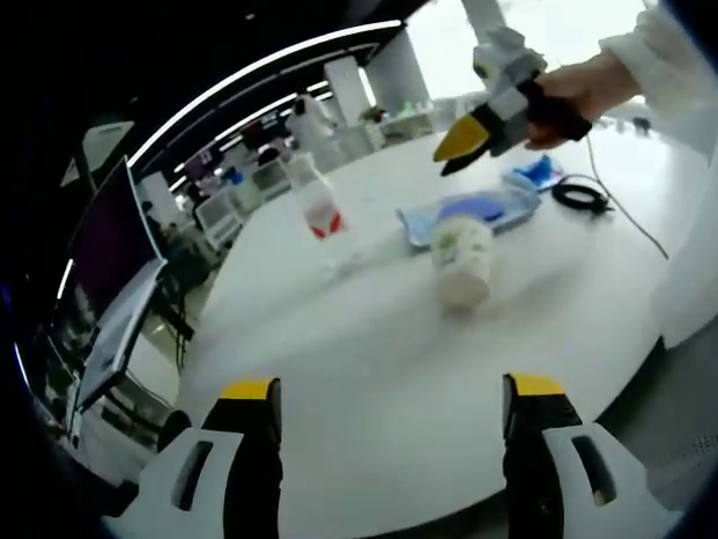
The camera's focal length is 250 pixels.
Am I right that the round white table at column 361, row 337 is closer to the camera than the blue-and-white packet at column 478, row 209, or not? yes
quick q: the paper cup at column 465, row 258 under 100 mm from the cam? no
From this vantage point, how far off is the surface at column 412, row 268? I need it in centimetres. Roughly 31.6 cm from the viewpoint.
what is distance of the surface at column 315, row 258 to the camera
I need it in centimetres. Depth: 44.3 cm.
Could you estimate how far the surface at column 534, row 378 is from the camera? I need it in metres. It's about 0.081 m away.
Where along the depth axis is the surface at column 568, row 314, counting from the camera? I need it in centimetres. The depth is 16.9 cm.
